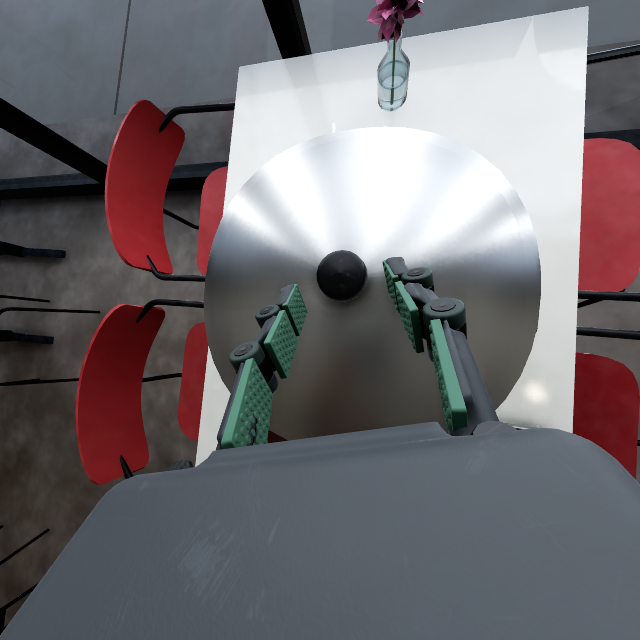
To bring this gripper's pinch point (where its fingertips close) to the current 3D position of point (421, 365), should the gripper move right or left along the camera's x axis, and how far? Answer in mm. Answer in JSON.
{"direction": "right", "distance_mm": 72}

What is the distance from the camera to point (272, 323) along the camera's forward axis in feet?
0.465

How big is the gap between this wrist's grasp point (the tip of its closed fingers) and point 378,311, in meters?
0.069

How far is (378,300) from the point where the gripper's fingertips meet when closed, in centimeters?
6.9

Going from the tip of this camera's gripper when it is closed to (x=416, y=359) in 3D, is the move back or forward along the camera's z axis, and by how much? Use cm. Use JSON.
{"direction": "forward", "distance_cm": 5.3}

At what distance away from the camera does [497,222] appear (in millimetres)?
224

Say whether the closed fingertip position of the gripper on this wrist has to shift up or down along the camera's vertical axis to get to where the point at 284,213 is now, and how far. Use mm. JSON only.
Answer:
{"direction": "up", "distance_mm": 94}

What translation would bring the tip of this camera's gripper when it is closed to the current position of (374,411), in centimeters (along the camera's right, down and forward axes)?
(3.4, 9.5, 6.2)

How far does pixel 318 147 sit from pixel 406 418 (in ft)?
0.926

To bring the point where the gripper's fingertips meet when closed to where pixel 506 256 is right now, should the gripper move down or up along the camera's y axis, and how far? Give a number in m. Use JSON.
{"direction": "up", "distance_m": 0.041}

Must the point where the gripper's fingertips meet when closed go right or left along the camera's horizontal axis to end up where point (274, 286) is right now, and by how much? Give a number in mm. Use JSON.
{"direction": "left", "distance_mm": 59}

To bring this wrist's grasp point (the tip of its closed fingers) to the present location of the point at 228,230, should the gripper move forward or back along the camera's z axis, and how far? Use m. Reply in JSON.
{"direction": "forward", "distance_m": 0.120}

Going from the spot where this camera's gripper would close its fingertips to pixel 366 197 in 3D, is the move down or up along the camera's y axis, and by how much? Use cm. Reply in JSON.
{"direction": "up", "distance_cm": 10.1}

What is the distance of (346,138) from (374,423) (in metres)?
0.283

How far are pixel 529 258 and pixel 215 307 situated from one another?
0.304 meters

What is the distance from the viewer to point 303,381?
0.245 meters

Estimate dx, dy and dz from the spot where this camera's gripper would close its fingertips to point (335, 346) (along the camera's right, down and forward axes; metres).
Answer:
(-0.001, 0.037, 0.066)

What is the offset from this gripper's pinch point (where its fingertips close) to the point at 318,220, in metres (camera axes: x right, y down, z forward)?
(-0.016, -0.082, 0.078)

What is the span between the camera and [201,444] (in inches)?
24.76

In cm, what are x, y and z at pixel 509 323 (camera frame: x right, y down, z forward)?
(15.9, 0.3, 21.8)
